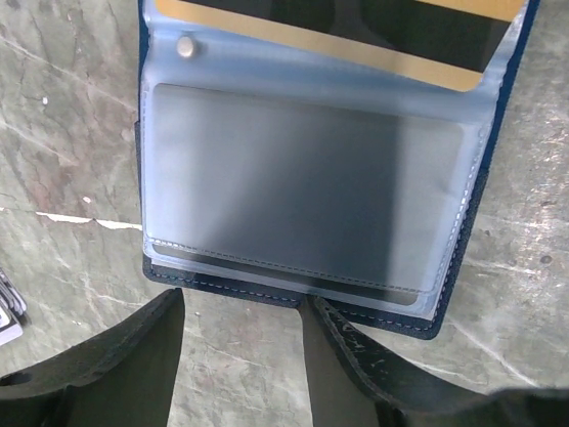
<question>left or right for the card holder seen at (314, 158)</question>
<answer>Right</answer>
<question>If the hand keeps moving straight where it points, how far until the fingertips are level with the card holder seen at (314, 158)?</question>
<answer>Approximately 15 mm</answer>
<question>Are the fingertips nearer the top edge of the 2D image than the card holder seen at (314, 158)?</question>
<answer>No</answer>
